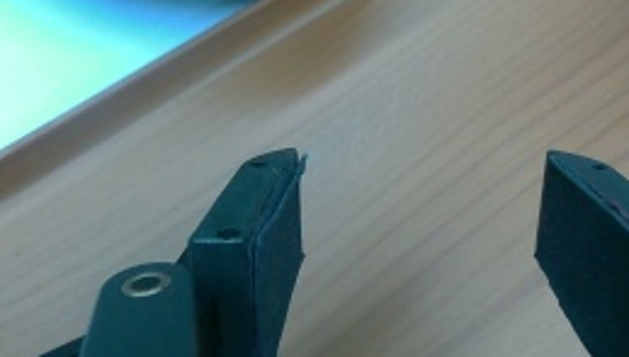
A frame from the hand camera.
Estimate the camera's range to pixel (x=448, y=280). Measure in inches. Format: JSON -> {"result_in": 6.0}
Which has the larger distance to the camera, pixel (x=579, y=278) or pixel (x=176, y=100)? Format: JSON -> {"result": "pixel (x=176, y=100)"}
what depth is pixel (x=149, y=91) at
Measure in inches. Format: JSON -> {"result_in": 6.7}
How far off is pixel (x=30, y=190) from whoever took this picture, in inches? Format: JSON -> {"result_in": 6.5}
